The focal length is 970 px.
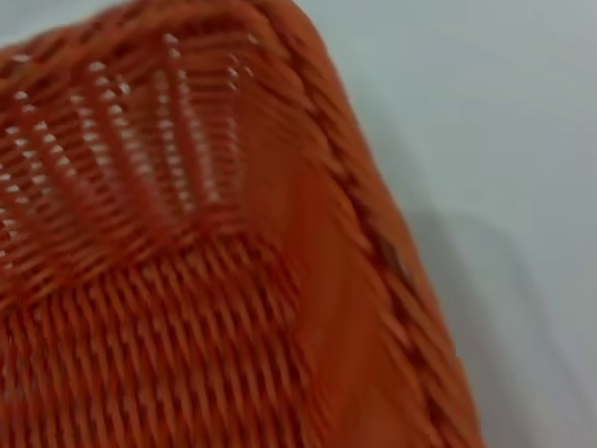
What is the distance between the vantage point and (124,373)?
0.371 m

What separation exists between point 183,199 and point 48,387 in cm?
9.0

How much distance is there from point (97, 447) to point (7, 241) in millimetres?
89

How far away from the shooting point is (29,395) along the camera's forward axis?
37.3 centimetres

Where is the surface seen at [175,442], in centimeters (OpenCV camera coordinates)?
(-4.4, 7.8, 34.9)

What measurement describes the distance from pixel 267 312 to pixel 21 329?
0.102 meters

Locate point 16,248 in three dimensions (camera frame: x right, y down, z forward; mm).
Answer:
(-112, 10, 383)

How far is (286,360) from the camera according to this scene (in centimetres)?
36.4

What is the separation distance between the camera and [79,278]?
0.399 metres

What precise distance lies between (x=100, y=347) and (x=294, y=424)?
8.7 centimetres

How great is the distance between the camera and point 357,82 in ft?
1.464

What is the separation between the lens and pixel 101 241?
39.0cm

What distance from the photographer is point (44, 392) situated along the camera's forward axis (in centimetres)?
37.2

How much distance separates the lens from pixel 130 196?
376mm

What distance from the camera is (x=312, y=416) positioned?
0.341m

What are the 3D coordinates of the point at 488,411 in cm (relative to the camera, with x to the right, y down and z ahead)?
(6.6, 6.5, 34.7)
